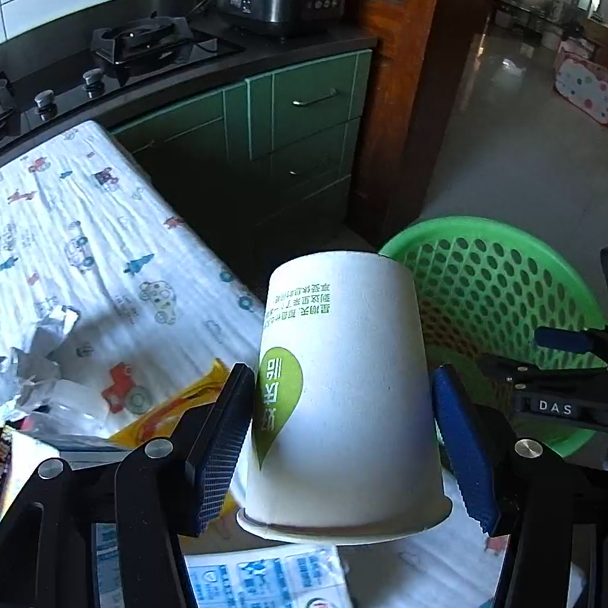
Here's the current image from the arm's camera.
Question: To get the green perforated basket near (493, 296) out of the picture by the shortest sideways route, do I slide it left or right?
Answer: right

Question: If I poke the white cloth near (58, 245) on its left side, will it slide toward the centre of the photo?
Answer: yes

